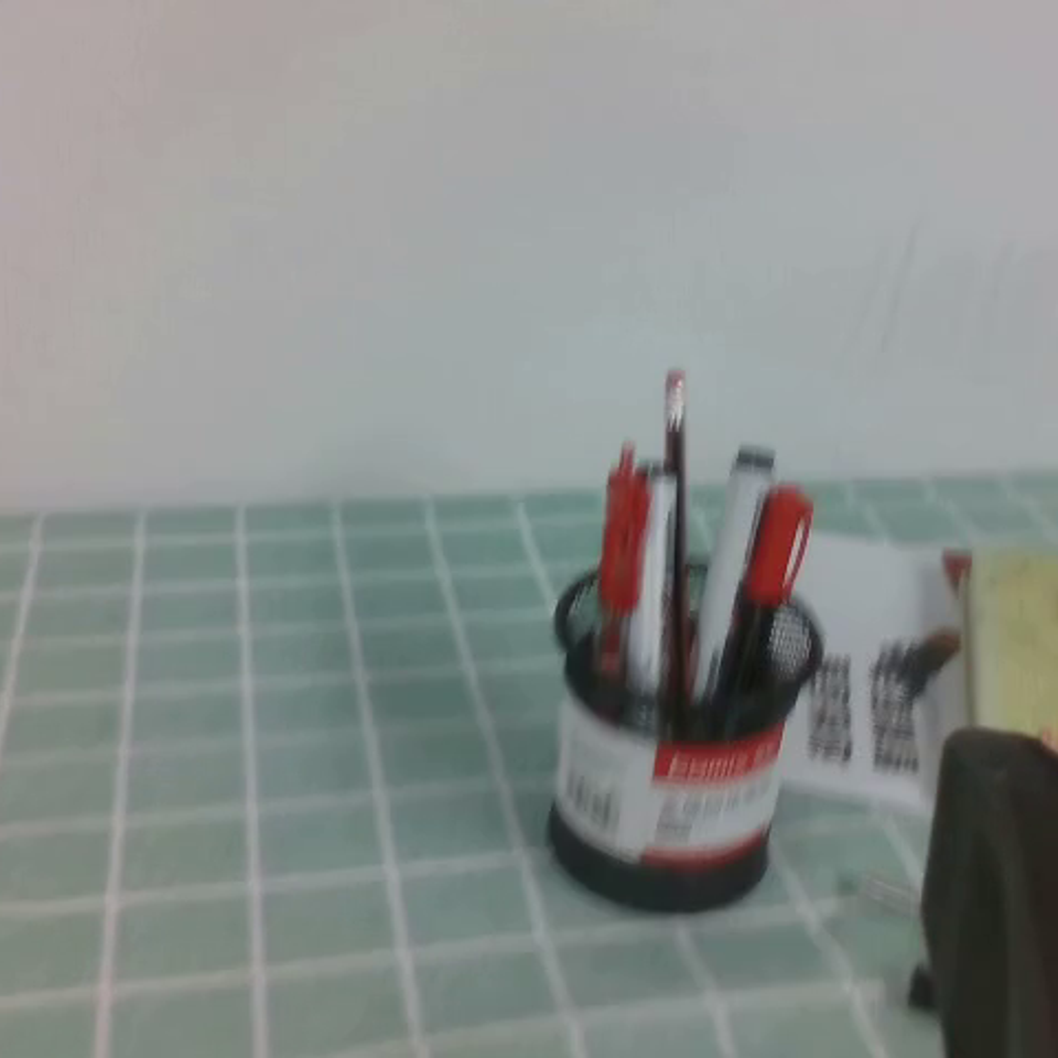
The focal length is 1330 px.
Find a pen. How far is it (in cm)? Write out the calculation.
Pixel: (752, 474)
Edge pixels: (695, 702), (758, 450)
Apparent size = √((758 - 695)² + (702 - 450)²) = 260 px
Actual size ≈ 8.8 cm
Depth = focal length × actual size / apparent size = 1330 × 8.8 / 260 = 45.0 cm
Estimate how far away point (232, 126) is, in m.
0.587
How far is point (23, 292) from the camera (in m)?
0.610
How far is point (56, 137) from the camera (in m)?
0.575
